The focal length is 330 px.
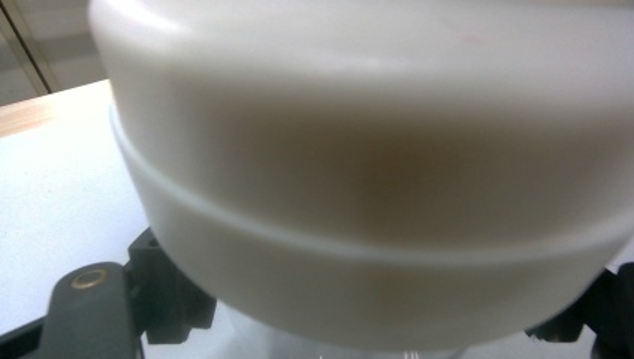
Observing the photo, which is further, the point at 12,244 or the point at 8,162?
the point at 8,162

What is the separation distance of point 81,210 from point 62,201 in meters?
0.014

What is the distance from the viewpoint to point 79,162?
19.0 cm

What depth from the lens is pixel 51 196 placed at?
6.64 inches

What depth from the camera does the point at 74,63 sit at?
1138 mm

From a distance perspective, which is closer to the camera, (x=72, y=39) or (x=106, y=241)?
(x=106, y=241)

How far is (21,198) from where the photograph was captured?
0.166 m

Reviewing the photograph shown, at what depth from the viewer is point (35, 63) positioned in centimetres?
105.5

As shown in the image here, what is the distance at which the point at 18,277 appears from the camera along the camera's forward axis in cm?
13.3

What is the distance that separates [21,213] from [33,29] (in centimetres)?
124.0

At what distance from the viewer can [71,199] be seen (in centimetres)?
16.7

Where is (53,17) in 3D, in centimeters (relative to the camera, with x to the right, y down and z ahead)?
(-85.3, -52.5, 104.1)

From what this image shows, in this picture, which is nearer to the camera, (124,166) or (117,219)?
(117,219)

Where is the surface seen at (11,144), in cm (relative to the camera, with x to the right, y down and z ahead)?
(-19.0, -2.2, 20.0)

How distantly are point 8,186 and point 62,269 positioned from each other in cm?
7.6

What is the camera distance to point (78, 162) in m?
0.190

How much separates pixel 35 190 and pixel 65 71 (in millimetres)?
1266

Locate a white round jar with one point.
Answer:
(359, 186)
